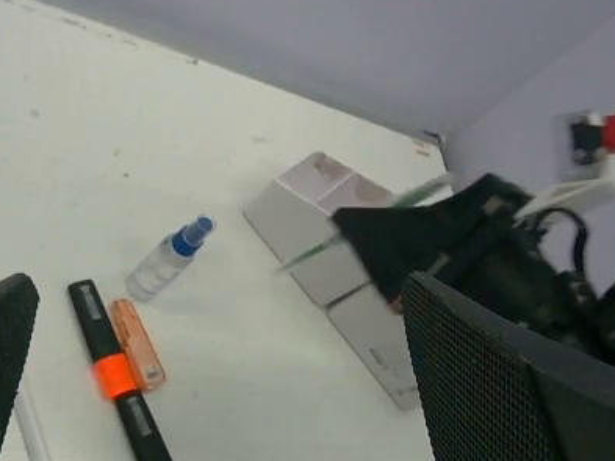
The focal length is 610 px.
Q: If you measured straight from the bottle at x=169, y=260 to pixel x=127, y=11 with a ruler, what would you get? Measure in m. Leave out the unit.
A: 0.38
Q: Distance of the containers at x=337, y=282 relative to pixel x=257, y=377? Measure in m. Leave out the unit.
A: 0.13
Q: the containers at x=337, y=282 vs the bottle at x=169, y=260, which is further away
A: containers
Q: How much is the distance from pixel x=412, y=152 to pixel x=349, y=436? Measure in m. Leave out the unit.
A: 0.48
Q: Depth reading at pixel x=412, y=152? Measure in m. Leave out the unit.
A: 0.97
